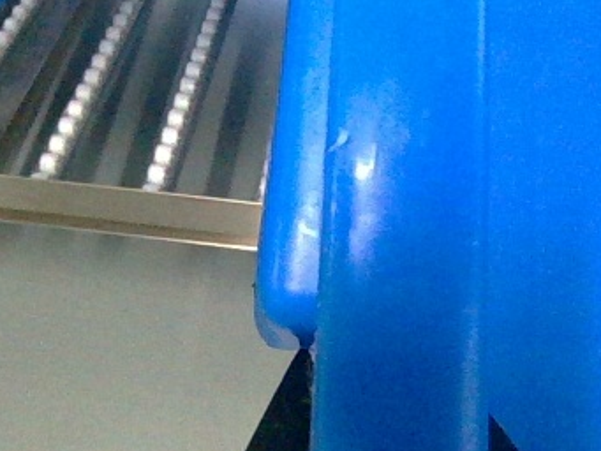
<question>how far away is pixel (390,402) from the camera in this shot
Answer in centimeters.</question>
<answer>6.5</answer>
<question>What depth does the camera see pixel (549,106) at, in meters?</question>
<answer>0.230</answer>
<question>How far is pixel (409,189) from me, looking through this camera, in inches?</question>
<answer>2.6</answer>
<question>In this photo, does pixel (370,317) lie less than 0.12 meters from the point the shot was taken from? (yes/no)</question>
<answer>Yes</answer>
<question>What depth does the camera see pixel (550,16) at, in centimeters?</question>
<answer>23.9</answer>
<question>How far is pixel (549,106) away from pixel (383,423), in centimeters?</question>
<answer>18.9</answer>
